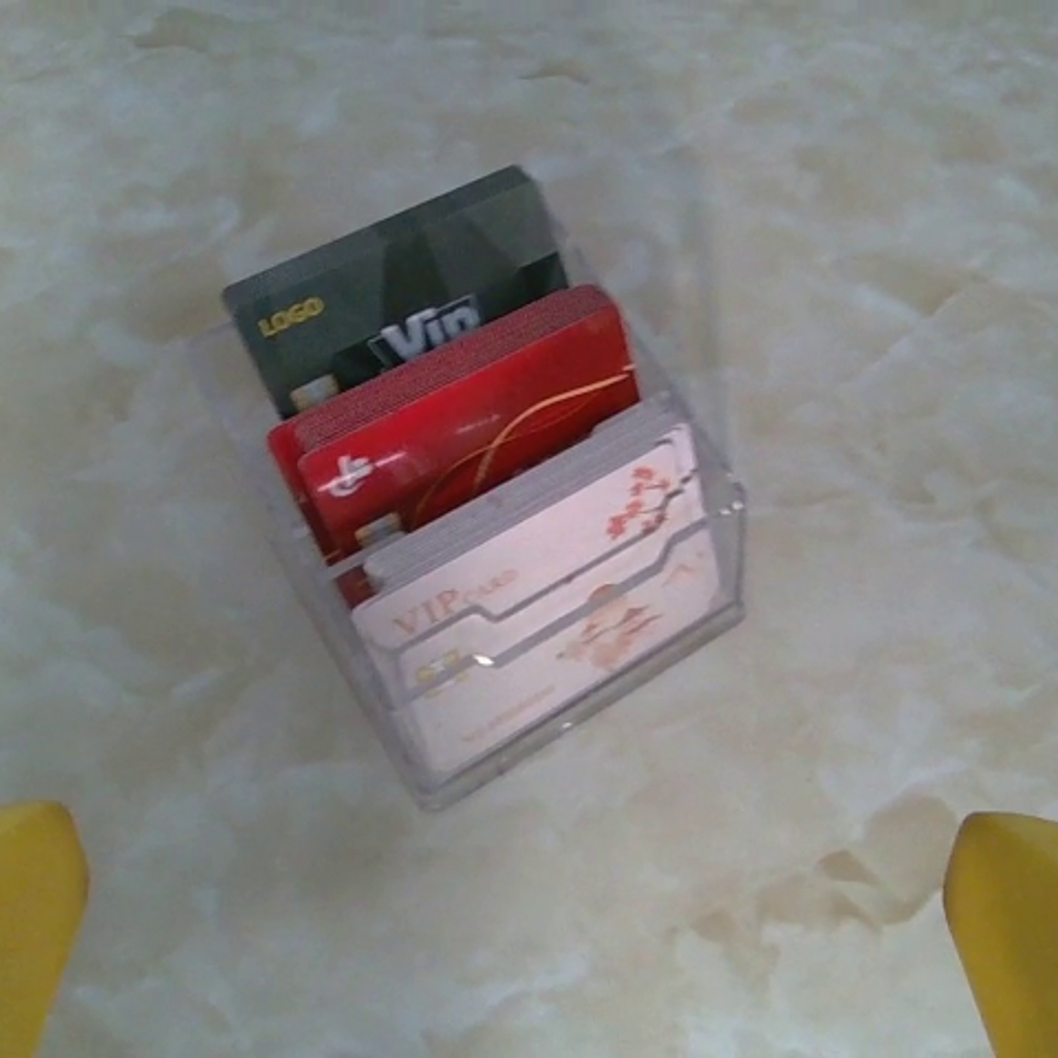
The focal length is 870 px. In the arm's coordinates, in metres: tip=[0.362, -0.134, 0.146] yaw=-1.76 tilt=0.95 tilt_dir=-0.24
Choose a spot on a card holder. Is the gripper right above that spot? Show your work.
Card holder: at (470, 684)
Going straight down, the gripper lands at: (477, 933)
Error right in the picture ~ -0.004 m
Error up in the picture ~ 0.053 m
Picture right, in the arm's axes = (cos(yaw), sin(yaw)) = (cos(-1.76), sin(-1.76)) = (-0.188, -0.982)
Picture up, in the arm's axes = (-sin(yaw), cos(yaw)) = (0.982, -0.188)
Move = error right * picture right + error up * picture up = -0.004 * (-0.188, -0.982) + 0.053 * (0.982, -0.188) = (0.053, -0.006) m
Target = tip + move = (0.362, -0.134) + (0.053, -0.006) = (0.415, -0.140) m
Distance to move = sqrt(0.053**2 + (-0.006)**2) = 0.053 m
Lined up (within 0.02 m)? 0.053 >= 0.02, so no
